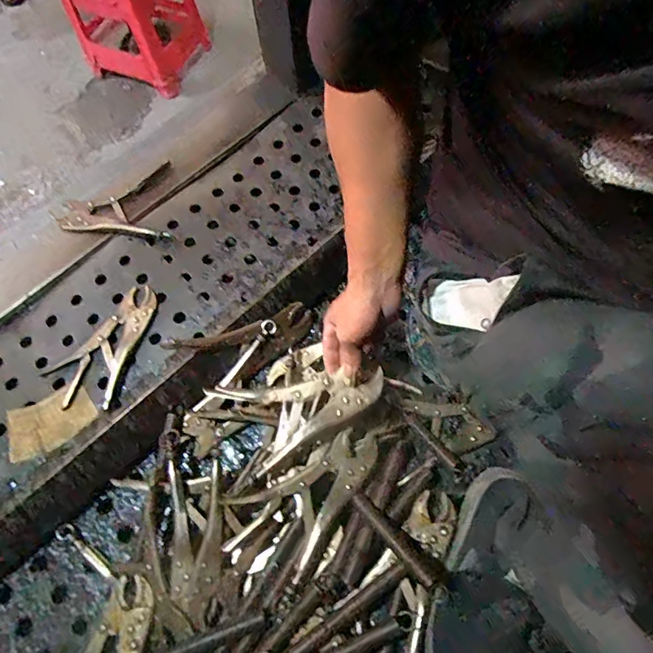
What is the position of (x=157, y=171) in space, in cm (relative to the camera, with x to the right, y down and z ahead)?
(-30.8, -28.4, 84.8)

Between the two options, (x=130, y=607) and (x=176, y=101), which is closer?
(x=130, y=607)

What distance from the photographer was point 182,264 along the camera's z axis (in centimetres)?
78.1

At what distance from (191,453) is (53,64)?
1.44 m

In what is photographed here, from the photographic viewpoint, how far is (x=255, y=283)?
0.76m

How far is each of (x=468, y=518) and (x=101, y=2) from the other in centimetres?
155.8

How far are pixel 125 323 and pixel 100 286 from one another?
90mm

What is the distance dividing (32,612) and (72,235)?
0.57 m

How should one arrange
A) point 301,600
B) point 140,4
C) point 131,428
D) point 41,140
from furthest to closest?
point 41,140
point 140,4
point 131,428
point 301,600

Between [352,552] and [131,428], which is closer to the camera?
[352,552]

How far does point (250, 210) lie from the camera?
0.83 meters

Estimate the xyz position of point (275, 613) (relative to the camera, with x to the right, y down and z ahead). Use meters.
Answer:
(-0.061, 0.340, 0.550)

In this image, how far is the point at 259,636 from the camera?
1.788 ft

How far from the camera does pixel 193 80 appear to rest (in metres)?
1.41

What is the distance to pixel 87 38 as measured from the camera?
4.316 feet

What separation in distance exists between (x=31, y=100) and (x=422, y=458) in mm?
1530

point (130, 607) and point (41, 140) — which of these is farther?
point (41, 140)

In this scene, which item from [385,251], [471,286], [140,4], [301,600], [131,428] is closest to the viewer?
[471,286]

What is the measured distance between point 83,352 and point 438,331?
1.893 feet

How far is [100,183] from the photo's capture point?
1.31 metres

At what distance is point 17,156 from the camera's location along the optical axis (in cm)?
128.7

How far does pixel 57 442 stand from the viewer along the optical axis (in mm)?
690

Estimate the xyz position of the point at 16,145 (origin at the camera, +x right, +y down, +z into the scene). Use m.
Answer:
(-0.875, -0.512, 1.311)
